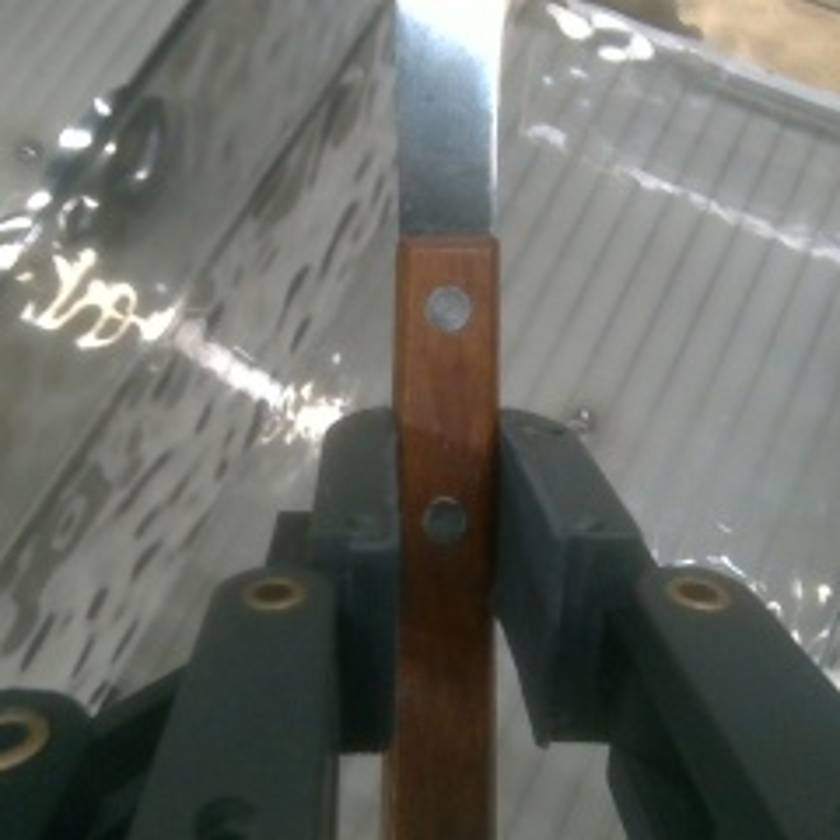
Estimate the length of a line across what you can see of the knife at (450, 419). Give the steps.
Real span ≈ 1.1 cm
Opposite edges: (398, 419), (496, 420)
Span in the image = √((496 - 398)² + (420 - 419)²) = 98 px
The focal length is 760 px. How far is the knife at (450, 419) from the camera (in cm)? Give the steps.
Distance from the camera = focal length × real span / span in the image = 760 × 1.1 / 98 = 8.5 cm
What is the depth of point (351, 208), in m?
0.220
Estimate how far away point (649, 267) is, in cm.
21.6
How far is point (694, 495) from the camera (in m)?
0.196
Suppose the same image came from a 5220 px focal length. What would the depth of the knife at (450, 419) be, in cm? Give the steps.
Distance from the camera = focal length × real span / span in the image = 5220 × 1.1 / 98 = 58.6 cm
